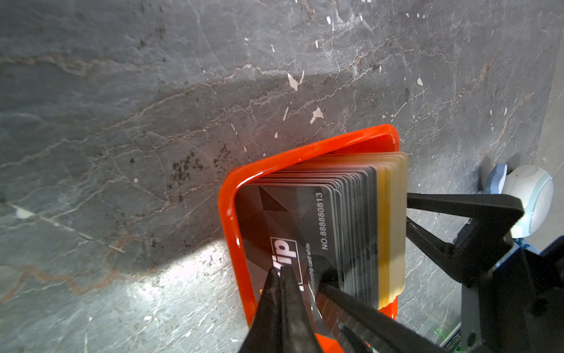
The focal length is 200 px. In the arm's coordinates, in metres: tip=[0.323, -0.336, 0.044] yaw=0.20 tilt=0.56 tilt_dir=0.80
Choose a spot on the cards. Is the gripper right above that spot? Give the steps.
Cards: pixel (305, 219)
Going straight down, the gripper lands at: (268, 264)
Gap right in the image ≈ 0.011 m
Gap up in the image ≈ 0.028 m
Image right, in the arm's axes = (cos(yaw), sin(yaw)) = (cos(0.20), sin(0.20)) = (0.980, 0.199)
Image up, in the arm's axes = (-sin(yaw), cos(yaw)) = (-0.199, 0.980)
Move = gap right * image right + gap up * image up = 0.011 * (0.980, 0.199) + 0.028 * (-0.199, 0.980) = (0.005, 0.030) m
New position = tip + move = (0.323, -0.336) + (0.005, 0.030) = (0.328, -0.306) m
Length of the move = sqrt(0.005^2 + 0.030^2) = 0.030 m
Lined up (within 0.02 m)? 0.030 >= 0.02, so no
